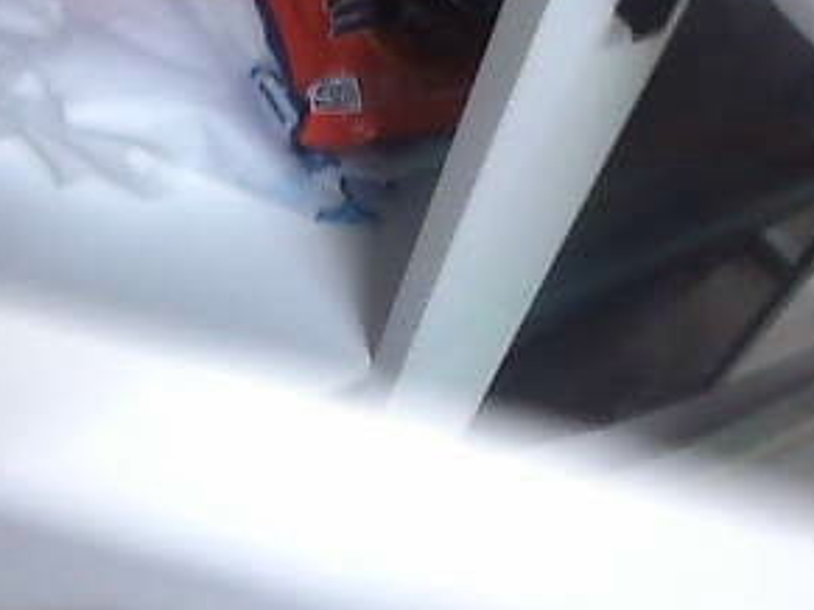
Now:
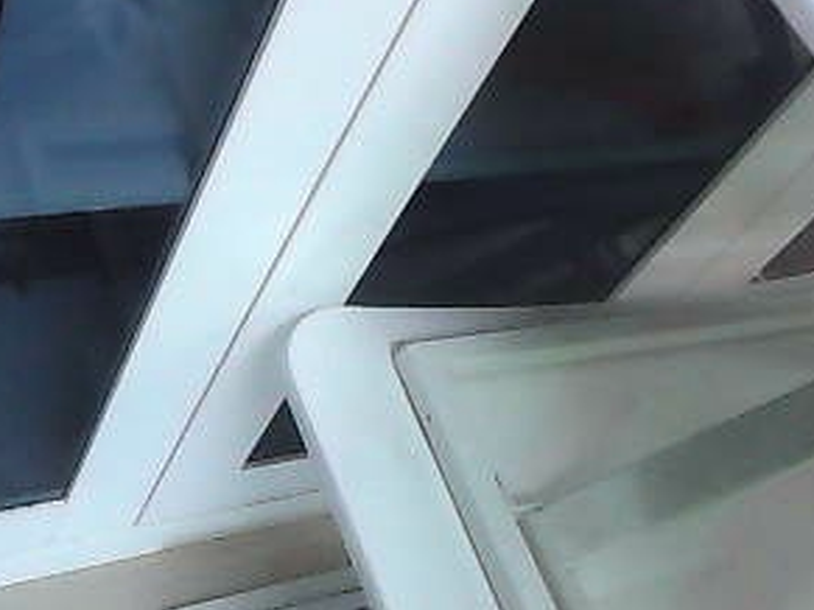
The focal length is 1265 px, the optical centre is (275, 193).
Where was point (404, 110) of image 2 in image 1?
[483, 282]
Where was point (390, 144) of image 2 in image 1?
[474, 315]
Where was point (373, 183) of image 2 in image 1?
[463, 352]
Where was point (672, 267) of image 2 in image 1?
out of view
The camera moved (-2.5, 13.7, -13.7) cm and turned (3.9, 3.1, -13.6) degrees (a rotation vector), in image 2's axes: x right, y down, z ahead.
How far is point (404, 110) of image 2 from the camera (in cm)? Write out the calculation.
In image 1: (483, 282)
Lens distortion: small
Without the rotation = (483, 282) rotated by (-3.9, -3.1, 13.6) degrees = (378, 406)
Shift in y = 406 - 110 = 296 px
Pixels from centre = 406 - 193 = 213 px
Depth = (focal length * move down - pixels from centre * move ahead) / shift = (1265 * 13.7 - 213 * (-13.7)) / 296 = (17330.5 - (-2918.1)) / 296 = 20248.6 / 296 = 68.4 cm
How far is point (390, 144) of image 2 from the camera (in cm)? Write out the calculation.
In image 1: (474, 315)
Lens distortion: small
Without the rotation = (474, 315) rotated by (-3.9, -3.1, 13.6) degrees = (362, 436)
Shift in y = 436 - 144 = 292 px
Pixels from centre = 436 - 193 = 243 px
Depth = (focal length * move down - pixels from centre * move ahead) / shift = (1265 * 13.7 - 243 * (-13.7)) / 292 = (17330.5 - (-3329.1)) / 292 = 20659.6 / 292 = 70.8 cm
